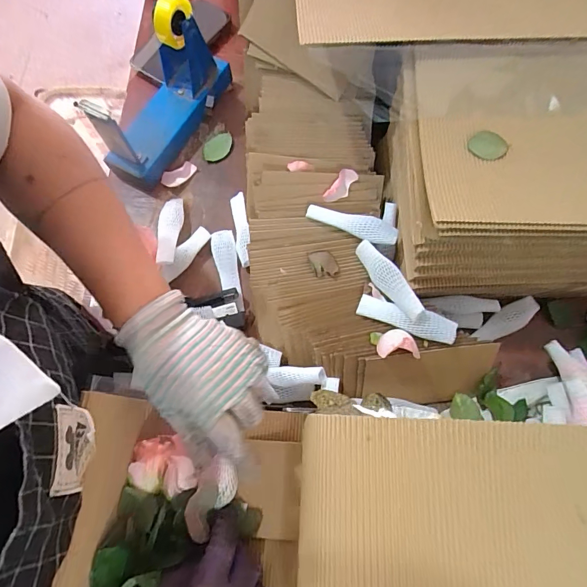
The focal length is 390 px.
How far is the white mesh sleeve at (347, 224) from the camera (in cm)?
41.5
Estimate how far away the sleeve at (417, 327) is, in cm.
38.2
